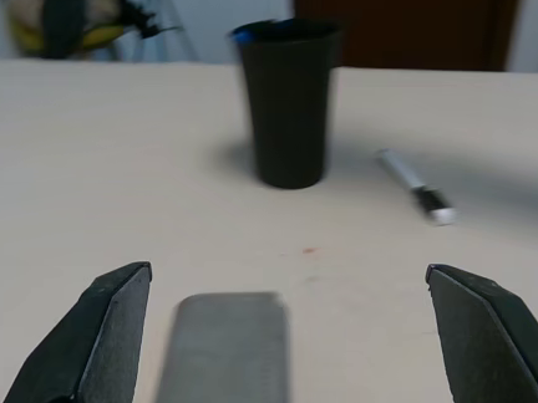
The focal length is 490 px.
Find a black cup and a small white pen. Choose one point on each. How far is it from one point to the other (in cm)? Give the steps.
Black cup: pixel (288, 56), depth ≈ 32.2 cm
Small white pen: pixel (437, 209), depth ≈ 33.2 cm
Difference in the image plane ≈ 14.3 cm
Depth difference = 33.2 - 32.2 = 1.0 cm
Straight-line distance = √(difference in the image plane² + depth difference²) = √(14.3² + 1.0²) = 14.3 cm
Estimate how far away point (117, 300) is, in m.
0.095
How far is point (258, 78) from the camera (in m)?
0.340
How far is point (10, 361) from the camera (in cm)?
26.0
